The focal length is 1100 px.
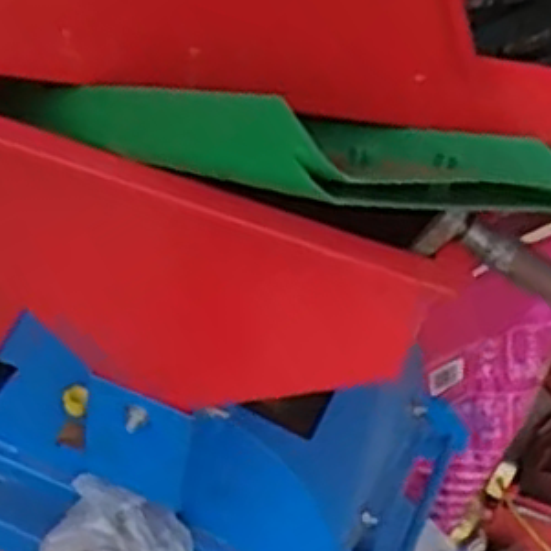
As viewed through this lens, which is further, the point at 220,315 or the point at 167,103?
the point at 220,315

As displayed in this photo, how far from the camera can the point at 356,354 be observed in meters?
0.652

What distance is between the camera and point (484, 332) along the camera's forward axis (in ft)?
4.331

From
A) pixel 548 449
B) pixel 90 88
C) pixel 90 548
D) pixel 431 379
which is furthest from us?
pixel 548 449

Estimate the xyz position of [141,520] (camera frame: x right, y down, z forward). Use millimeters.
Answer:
(-110, 202, 891)

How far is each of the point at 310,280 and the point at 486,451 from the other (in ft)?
2.742

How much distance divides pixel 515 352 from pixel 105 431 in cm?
67.8

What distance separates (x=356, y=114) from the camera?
25.24 inches

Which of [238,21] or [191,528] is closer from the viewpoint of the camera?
[238,21]

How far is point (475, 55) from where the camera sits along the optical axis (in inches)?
24.24

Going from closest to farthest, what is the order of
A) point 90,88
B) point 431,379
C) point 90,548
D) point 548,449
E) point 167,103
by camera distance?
point 167,103
point 90,88
point 90,548
point 431,379
point 548,449

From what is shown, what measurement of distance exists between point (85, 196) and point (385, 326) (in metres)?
0.185

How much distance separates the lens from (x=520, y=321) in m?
1.322

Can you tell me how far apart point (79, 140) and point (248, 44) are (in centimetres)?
10.6

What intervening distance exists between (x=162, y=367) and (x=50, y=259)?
0.111m

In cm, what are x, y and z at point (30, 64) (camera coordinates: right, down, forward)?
(-14.3, -12.2, 64.9)

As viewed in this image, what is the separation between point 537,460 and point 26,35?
1261mm

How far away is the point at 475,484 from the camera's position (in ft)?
4.581

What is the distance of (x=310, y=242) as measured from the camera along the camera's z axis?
58.9cm

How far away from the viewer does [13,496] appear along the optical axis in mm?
1006

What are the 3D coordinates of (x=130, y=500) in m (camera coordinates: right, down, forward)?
(-0.119, 0.185, 0.891)

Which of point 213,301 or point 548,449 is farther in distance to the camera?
point 548,449

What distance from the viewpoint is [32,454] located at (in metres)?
0.975
